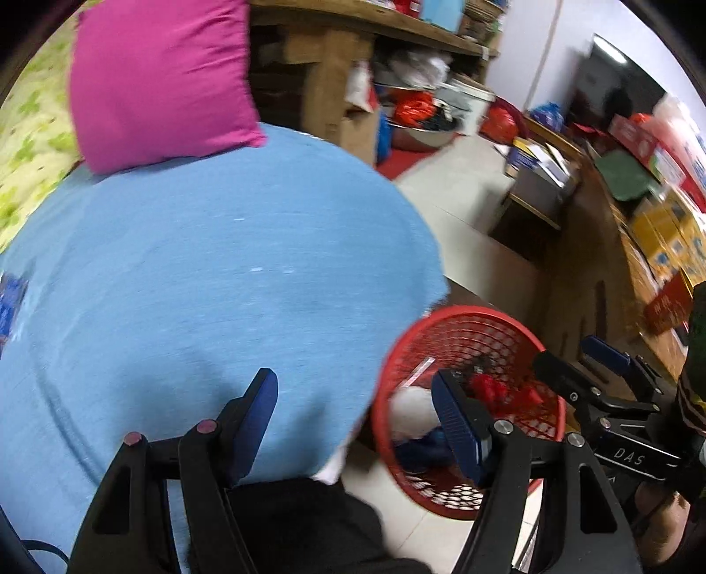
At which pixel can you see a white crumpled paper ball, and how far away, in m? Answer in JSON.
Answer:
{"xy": [411, 409], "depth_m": 0.252}

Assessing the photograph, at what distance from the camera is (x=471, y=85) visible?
44.36 inches

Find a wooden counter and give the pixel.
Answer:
[618, 265]

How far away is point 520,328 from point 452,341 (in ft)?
0.30

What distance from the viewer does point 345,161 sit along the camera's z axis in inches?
12.50

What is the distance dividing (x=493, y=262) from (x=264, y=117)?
33.56 inches

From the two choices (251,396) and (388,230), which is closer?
(251,396)

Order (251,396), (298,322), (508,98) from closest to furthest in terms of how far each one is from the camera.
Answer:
(251,396) → (298,322) → (508,98)

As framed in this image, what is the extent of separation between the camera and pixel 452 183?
106.4cm

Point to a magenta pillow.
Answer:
(159,75)

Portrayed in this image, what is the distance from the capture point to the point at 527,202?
706 mm

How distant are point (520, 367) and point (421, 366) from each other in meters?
0.14

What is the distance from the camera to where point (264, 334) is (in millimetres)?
195

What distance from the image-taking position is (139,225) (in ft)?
0.74

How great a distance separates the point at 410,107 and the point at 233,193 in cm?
103.2

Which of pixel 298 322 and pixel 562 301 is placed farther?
pixel 562 301

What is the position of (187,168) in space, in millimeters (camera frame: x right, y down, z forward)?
(-220, -180, 280)

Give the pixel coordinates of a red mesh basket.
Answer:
(468, 318)

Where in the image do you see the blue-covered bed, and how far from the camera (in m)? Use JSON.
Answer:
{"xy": [199, 287], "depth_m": 0.200}

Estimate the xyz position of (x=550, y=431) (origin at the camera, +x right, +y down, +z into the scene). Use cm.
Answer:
(24.1, 15.6, 24.0)

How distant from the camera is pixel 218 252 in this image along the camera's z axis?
219mm

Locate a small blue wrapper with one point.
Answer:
(9,300)

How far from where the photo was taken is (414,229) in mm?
304
